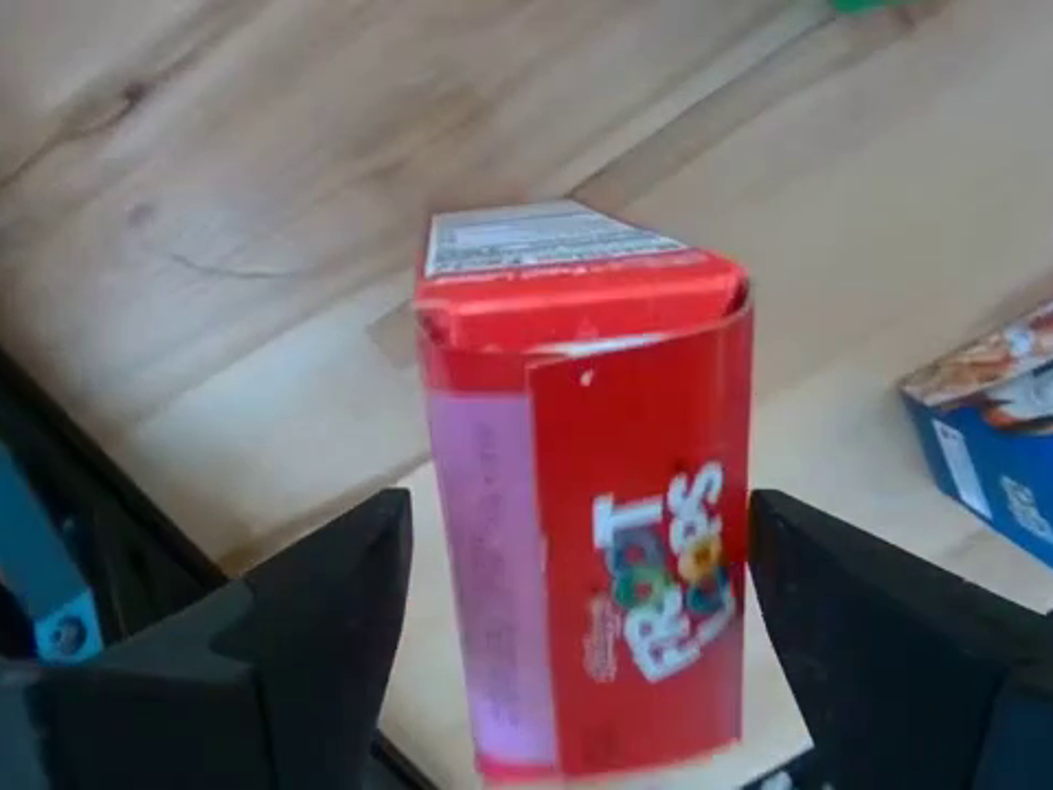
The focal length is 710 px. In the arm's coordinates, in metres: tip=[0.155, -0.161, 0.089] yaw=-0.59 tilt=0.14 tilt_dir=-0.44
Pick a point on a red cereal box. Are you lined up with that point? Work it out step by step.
Red cereal box: pixel (586, 505)
Where the gripper would land: (591, 525)
Gap right in the picture ≈ -0.004 m
Gap up in the picture ≈ 0.014 m
Picture right, in the arm's axes = (cos(yaw), sin(yaw)) = (cos(-0.59), sin(-0.59)) = (0.831, -0.556)
Picture up, in the arm's axes = (-sin(yaw), cos(yaw)) = (0.556, 0.831)
Move = gap right × picture right + gap up × picture up = -0.004 × (0.831, -0.556) + 0.014 × (0.556, 0.831) = (0.004, 0.014) m
Target = tip + move = (0.155, -0.161) + (0.004, 0.014) = (0.159, -0.147) m
Length of the move = √(0.004² + 0.014²) = 0.015 m
Lined up (within 0.02 m)? 0.015 < 0.02, so yes
